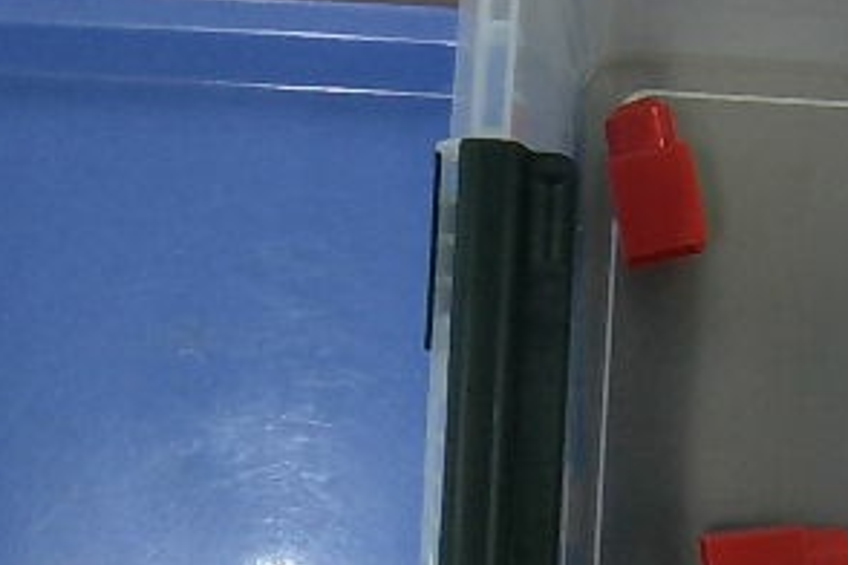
[INFO] width of the red block located at [659, 208] in scene: 3.1 cm
[INFO] the blue tray located at [119, 442] z distance from camera: 52.2 cm
[INFO] the red block located at [659, 208] actual length: 6.0 cm
[INFO] the red block located at [659, 208] depth estimate: 48.9 cm
